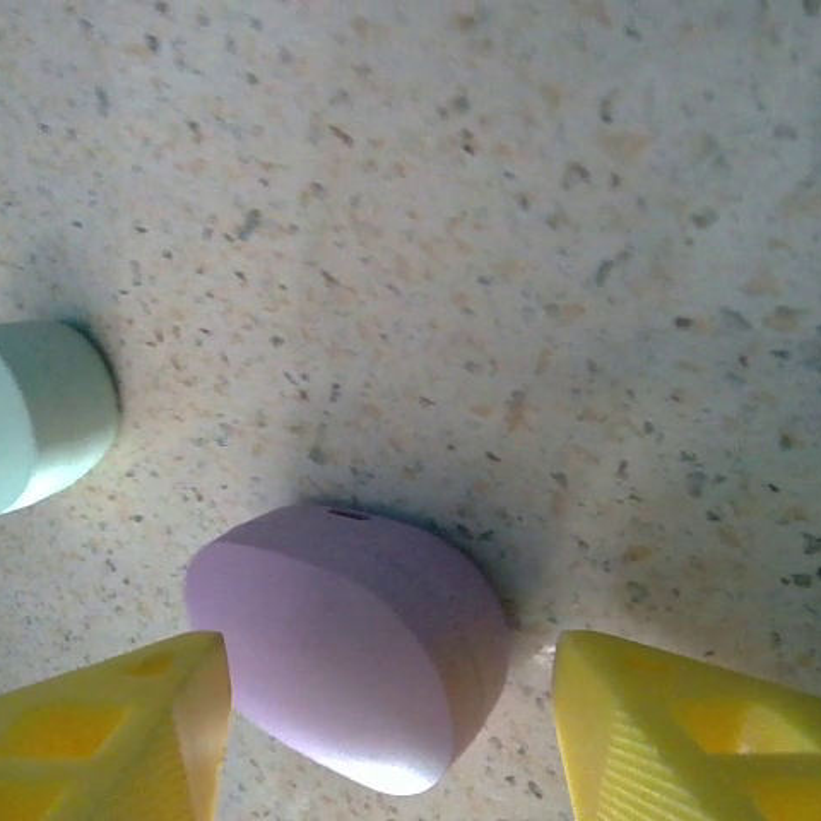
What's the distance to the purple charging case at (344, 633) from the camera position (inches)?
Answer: About 3.9 inches from the camera.
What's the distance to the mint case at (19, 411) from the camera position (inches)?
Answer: About 5.7 inches from the camera.
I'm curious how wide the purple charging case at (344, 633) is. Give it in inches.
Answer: Roughly 2.2 inches.
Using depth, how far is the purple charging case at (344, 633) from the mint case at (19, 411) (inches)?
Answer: About 3.7 inches apart.
